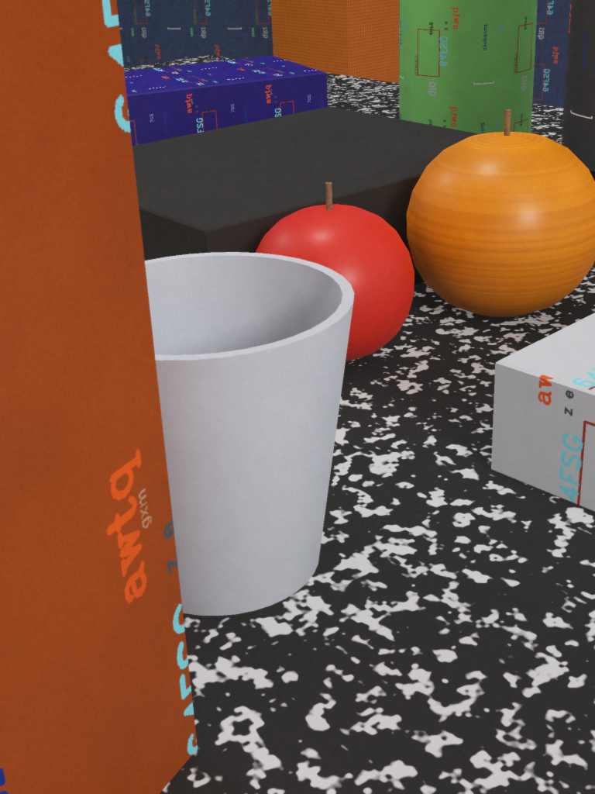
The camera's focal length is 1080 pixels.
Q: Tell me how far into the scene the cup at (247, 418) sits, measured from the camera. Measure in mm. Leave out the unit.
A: 252
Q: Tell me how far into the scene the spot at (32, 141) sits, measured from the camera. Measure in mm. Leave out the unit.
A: 162
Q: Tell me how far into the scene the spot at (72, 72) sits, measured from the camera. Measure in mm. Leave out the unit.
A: 166
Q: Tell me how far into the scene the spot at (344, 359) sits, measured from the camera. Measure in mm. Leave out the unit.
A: 274
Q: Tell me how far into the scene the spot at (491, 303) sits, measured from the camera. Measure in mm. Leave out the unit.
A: 442
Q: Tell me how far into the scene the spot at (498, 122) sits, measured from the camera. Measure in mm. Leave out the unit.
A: 702
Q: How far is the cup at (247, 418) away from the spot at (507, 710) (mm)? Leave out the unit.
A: 90
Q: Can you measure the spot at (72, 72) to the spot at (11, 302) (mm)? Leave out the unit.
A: 37
